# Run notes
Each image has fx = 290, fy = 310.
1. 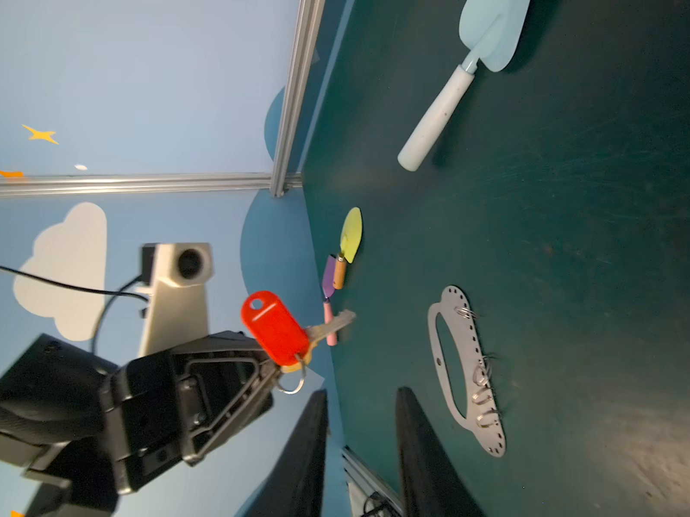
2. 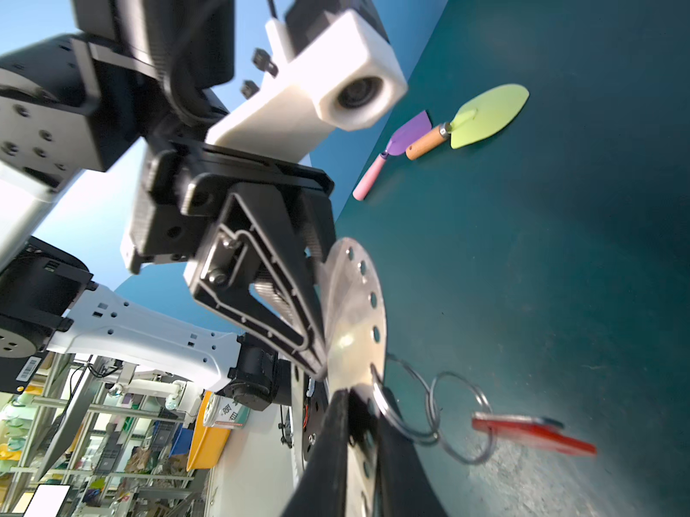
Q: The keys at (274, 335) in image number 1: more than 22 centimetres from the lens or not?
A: No
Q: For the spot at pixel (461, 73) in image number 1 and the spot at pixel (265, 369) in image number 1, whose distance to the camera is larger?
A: The spot at pixel (461, 73) in image number 1
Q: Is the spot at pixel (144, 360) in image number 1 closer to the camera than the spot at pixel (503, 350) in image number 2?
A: Yes
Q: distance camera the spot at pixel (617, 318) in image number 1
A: 16.9 centimetres
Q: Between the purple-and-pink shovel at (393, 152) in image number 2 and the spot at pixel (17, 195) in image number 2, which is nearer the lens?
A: The spot at pixel (17, 195) in image number 2
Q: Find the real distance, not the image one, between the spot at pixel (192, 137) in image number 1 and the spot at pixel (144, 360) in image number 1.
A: 64.8 centimetres
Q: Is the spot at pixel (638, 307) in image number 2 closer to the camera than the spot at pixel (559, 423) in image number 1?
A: Yes
